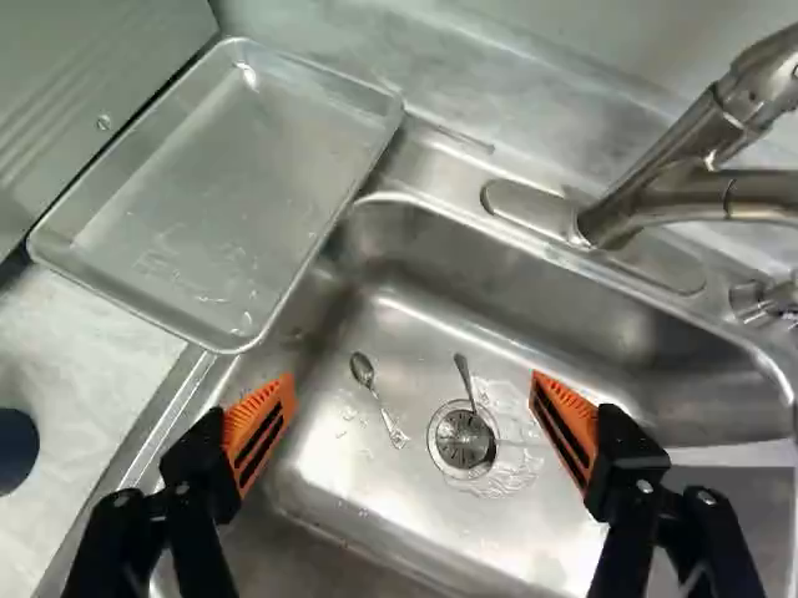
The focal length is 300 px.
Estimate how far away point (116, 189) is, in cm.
28.1
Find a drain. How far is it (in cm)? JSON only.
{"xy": [461, 442], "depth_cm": 45.7}
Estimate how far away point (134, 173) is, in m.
0.289
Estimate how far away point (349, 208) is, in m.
0.308
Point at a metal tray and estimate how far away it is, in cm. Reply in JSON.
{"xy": [203, 214], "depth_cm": 28.8}
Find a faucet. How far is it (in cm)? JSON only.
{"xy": [677, 183], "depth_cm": 21.2}
